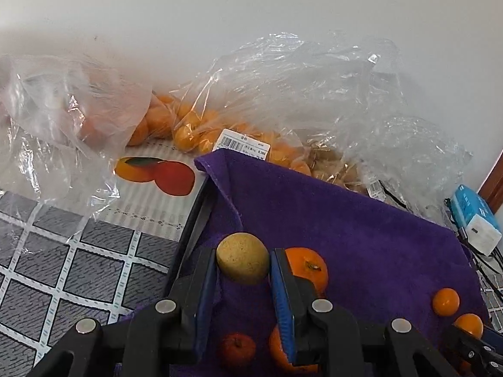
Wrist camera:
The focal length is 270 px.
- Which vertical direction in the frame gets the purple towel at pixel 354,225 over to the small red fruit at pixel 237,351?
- Down
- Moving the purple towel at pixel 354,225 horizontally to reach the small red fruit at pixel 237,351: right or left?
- Left
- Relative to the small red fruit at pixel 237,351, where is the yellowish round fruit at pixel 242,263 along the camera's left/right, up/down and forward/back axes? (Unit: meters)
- Right 0.003 m, then up 0.057 m, then back 0.016 m
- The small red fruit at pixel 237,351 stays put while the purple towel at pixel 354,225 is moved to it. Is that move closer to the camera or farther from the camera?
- Closer
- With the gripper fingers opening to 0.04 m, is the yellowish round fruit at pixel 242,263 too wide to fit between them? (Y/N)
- N
